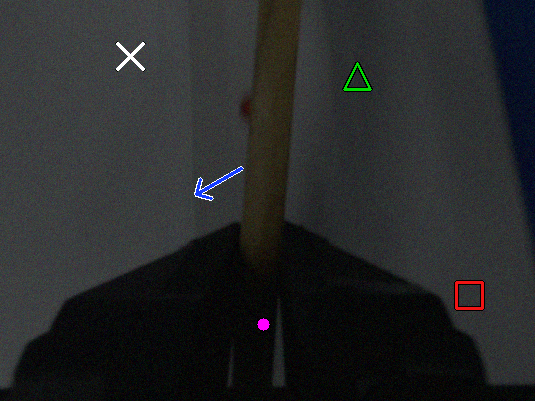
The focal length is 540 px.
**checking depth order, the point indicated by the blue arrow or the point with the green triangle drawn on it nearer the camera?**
the point indicated by the blue arrow

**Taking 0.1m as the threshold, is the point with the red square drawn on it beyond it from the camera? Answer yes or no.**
yes

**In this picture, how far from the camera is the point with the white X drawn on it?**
0.224m

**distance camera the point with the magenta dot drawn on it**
0.130m

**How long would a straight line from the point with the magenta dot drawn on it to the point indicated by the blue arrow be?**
0.081m

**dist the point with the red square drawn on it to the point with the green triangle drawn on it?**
0.103m

